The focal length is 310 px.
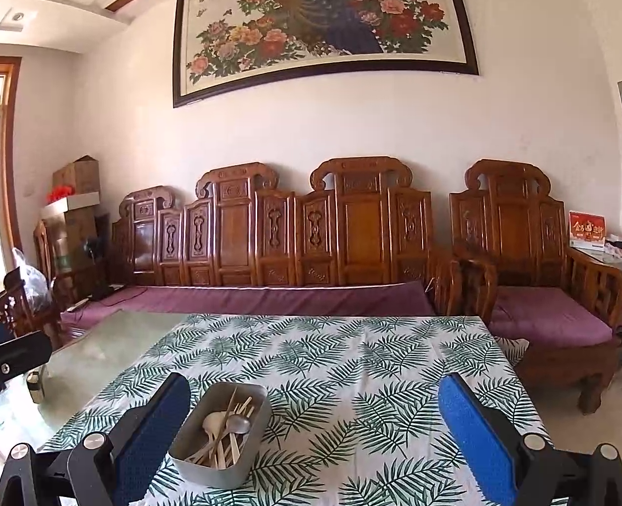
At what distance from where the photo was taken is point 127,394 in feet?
1.866

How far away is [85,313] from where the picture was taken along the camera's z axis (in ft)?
4.432

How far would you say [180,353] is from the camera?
76.1 centimetres

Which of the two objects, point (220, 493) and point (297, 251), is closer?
point (220, 493)

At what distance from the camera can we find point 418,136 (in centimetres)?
145.9

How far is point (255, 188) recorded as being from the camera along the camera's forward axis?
1.666 m

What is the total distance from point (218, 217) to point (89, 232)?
1074mm

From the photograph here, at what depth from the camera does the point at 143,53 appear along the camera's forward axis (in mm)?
1682

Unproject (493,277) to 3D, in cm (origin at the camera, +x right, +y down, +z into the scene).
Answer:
(59.8, 6.4, 88.2)

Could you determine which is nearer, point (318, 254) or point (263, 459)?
point (263, 459)

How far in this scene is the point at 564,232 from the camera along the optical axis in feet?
4.117

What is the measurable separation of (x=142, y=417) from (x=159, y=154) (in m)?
2.104

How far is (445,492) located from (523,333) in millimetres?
788

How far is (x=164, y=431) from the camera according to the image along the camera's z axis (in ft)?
0.276

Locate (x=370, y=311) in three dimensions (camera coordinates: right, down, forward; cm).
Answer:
(23.7, 23.2, 119.9)

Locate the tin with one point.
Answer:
(197, 464)

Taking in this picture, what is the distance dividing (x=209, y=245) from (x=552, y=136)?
2105 mm

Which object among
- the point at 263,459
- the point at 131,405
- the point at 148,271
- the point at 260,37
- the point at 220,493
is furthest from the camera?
the point at 148,271
